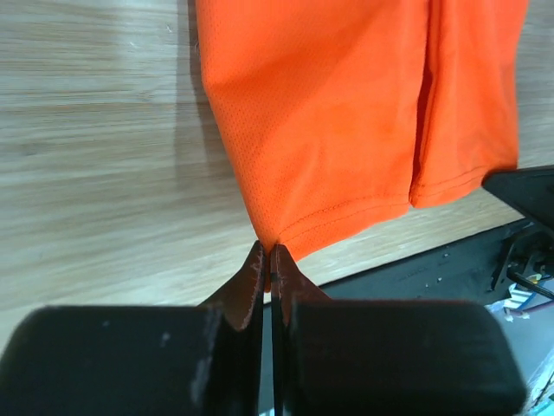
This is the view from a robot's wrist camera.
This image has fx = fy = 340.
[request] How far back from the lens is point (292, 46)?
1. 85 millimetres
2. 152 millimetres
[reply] 2
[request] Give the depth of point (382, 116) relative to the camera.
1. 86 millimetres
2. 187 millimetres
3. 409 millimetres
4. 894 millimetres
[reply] 2
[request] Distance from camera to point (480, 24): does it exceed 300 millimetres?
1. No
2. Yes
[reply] 1
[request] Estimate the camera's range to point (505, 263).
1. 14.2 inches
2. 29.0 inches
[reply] 1
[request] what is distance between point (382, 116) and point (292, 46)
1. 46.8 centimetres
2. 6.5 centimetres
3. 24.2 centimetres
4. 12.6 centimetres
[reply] 2
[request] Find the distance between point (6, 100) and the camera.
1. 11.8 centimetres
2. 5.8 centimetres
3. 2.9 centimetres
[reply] 1
